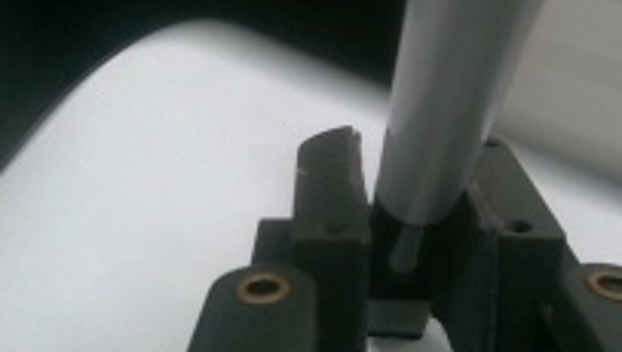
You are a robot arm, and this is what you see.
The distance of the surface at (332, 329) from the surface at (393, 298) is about two centimetres.
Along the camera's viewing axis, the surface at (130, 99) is seventeen centimetres out.
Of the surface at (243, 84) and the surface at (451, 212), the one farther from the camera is the surface at (243, 84).
